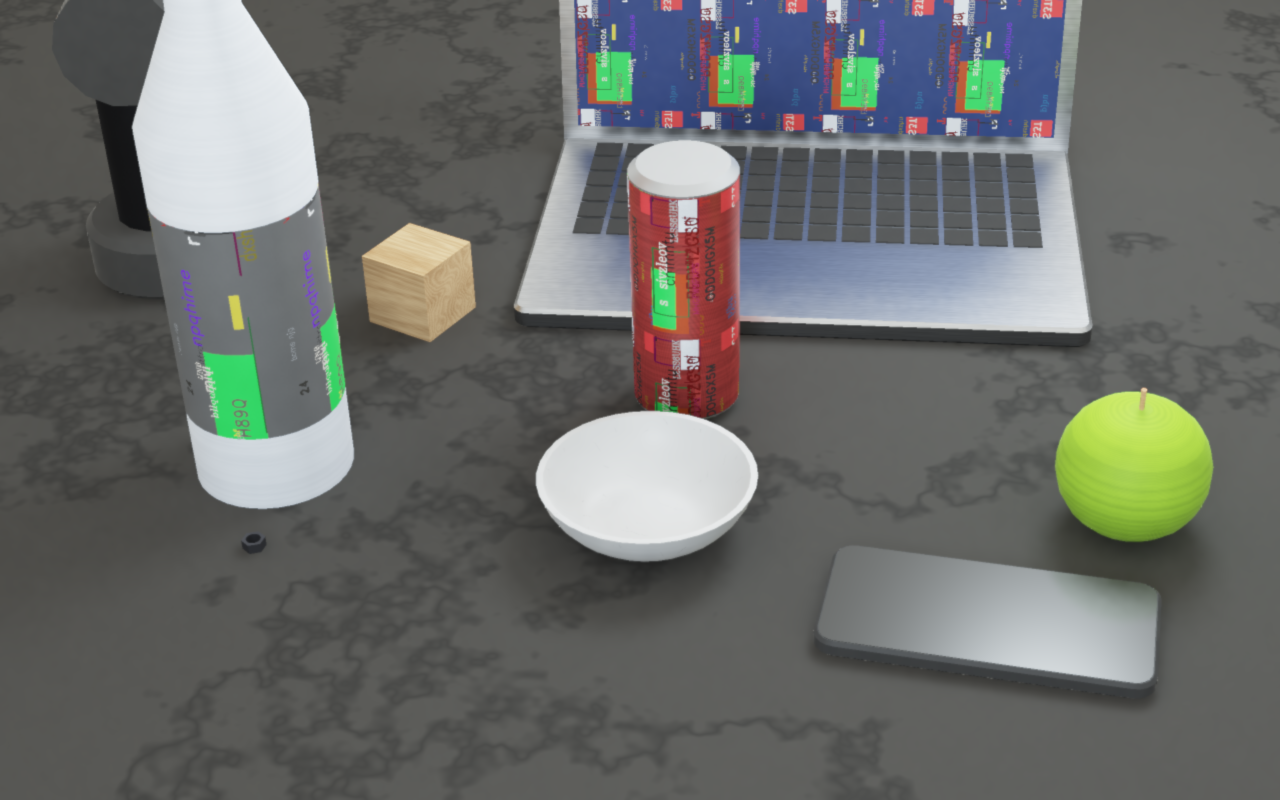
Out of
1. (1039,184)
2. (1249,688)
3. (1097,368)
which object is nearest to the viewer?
(1249,688)

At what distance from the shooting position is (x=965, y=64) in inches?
46.27

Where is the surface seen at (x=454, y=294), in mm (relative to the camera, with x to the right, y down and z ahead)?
(-100, -57, 1066)

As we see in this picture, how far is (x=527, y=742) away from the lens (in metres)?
0.808

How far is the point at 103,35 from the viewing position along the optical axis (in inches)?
40.08

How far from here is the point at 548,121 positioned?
127.3cm

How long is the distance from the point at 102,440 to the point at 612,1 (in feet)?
1.333

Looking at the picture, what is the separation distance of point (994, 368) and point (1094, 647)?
8.87 inches

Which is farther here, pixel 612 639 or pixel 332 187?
pixel 332 187

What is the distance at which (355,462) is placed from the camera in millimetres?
971

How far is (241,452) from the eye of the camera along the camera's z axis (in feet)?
3.033

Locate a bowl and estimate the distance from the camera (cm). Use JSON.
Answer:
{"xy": [647, 484], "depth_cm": 94.3}

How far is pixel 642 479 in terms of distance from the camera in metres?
0.945

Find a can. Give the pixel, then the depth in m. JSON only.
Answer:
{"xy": [685, 277], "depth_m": 0.939}

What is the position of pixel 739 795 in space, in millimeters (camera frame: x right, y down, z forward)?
(39, 155, 780)

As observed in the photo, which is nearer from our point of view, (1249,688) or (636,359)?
(1249,688)

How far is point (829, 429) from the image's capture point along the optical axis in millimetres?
984

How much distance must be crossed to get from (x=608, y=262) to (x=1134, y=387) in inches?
11.51

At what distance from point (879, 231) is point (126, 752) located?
521mm
